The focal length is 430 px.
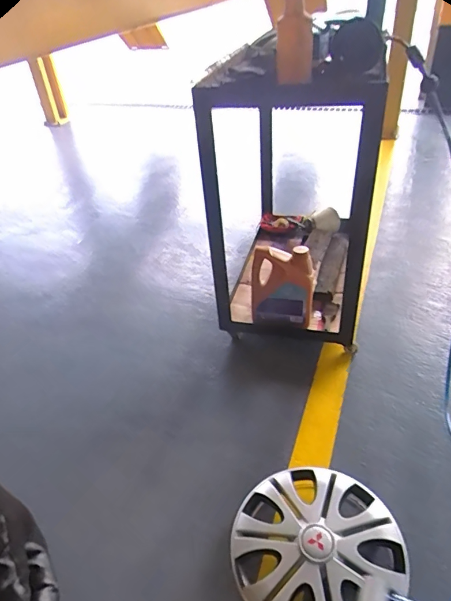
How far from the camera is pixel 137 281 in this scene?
1874mm

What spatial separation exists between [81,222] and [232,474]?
1855 millimetres

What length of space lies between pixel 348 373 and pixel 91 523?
825 millimetres

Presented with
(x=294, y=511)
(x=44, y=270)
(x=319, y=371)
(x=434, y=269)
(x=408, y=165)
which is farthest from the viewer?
(x=408, y=165)

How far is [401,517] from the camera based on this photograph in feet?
3.341

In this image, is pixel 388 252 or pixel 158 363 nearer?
pixel 158 363

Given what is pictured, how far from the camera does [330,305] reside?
1.456 m

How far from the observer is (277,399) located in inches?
48.94

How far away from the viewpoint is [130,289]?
181.0cm

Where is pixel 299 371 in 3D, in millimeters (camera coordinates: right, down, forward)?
(229, 220, 1329)

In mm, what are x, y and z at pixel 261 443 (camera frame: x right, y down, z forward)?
(99, 391, 1171)

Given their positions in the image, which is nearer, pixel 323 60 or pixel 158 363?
pixel 323 60

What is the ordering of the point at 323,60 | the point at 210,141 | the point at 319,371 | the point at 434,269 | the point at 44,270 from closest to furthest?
the point at 210,141 < the point at 323,60 < the point at 319,371 < the point at 434,269 < the point at 44,270

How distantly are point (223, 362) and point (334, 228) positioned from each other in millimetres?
754

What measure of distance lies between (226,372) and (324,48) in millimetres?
1004

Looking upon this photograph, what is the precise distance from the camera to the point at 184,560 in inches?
38.89

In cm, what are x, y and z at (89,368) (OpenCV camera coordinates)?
(-46.9, 23.4, 147.6)

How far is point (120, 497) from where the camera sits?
1.099 meters

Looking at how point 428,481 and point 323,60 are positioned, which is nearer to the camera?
point 428,481

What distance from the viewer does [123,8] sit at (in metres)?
1.596

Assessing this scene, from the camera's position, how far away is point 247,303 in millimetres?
1518

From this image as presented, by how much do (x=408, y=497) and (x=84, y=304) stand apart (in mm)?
1313

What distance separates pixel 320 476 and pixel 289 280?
1.895 feet
